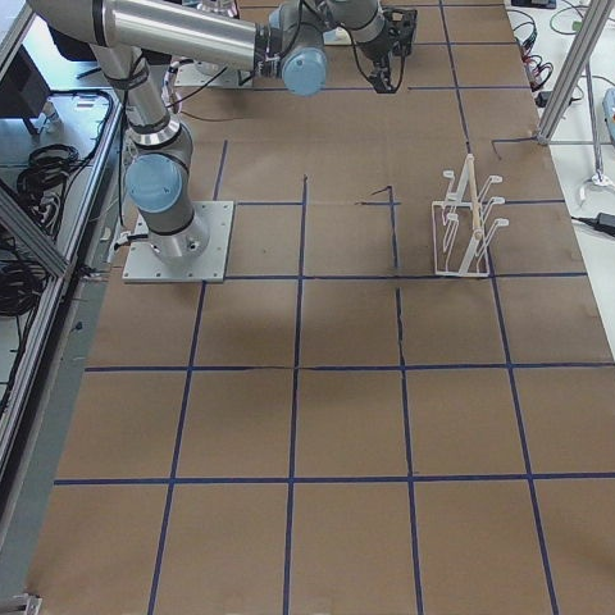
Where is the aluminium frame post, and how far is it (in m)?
(592, 24), 1.101 m
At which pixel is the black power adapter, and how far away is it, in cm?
(609, 222), 132.9 cm
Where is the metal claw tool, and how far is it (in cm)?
(598, 180), 140.8 cm
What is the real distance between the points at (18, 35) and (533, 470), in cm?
214.1
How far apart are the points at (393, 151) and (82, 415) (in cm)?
105.6
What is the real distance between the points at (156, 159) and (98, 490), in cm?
70.0
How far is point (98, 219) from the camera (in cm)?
231.4
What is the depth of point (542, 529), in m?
0.893
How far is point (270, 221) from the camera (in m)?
1.270
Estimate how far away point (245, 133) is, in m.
1.441
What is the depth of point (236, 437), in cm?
98.7
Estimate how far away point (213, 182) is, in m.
1.338
